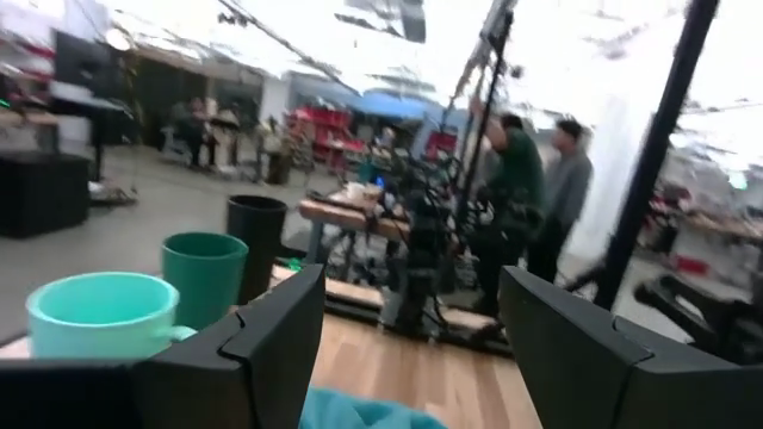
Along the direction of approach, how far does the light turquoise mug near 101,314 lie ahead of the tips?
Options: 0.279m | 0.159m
0.159m
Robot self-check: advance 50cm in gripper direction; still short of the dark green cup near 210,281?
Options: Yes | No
No
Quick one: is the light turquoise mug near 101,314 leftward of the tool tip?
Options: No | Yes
Yes
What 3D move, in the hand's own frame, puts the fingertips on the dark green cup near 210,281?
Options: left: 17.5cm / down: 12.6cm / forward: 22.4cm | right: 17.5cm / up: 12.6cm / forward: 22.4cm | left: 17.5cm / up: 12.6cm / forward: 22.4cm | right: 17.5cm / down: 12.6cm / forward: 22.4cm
left: 17.5cm / down: 12.6cm / forward: 22.4cm
